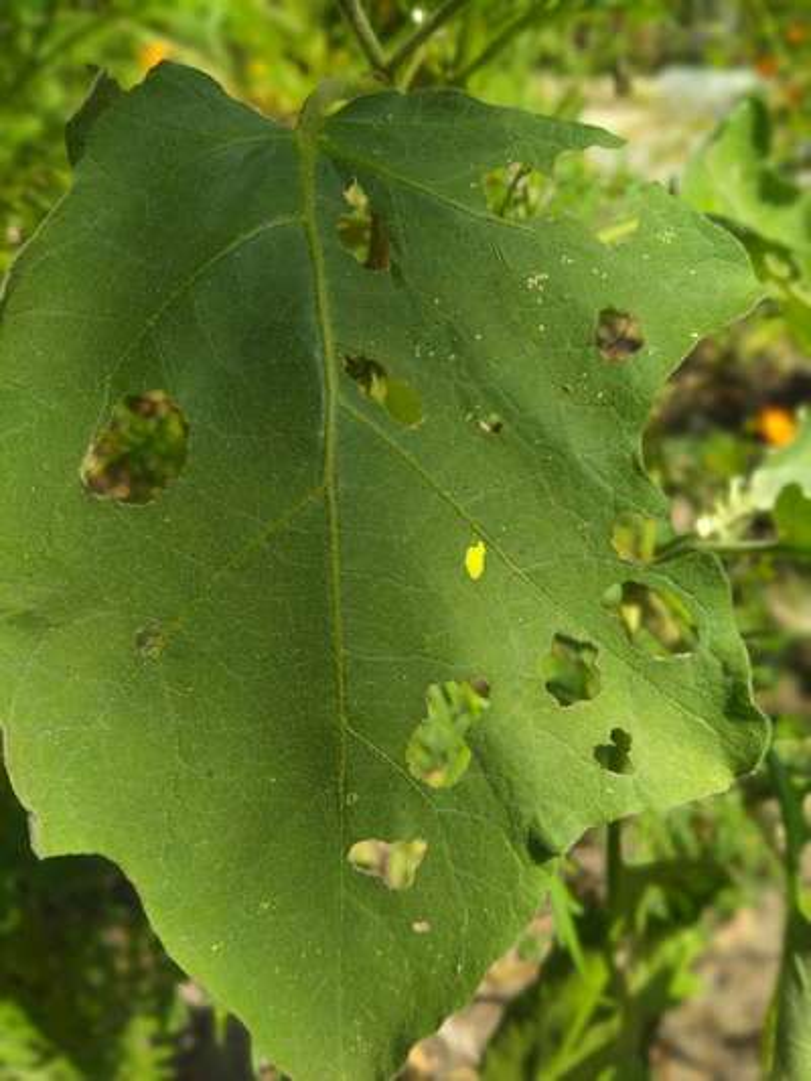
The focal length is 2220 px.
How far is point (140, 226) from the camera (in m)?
0.345
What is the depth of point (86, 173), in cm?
34.1
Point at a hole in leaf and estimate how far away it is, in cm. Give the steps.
Position in the image: (136, 449)
Opposite edges: (102, 497), (173, 400)
Size in the image = √((173 − 102)² + (497 − 400)²) = 120 px
Real size ≈ 2.3 cm
Distance from the camera = focal length × real size / size in the image = 2220 × 2.3 / 120 = 42.5 cm
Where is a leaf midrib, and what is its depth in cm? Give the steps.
Position in the image: (329, 467)
Opposite edges: (305, 126), (345, 1075)
Size in the image = √((345 − 305)² + (1075 − 126)²) = 950 px
Real size ≈ 15.6 cm
Distance from the camera = focal length × real size / size in the image = 2220 × 15.6 / 950 = 36.5 cm
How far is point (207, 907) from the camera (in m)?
0.341
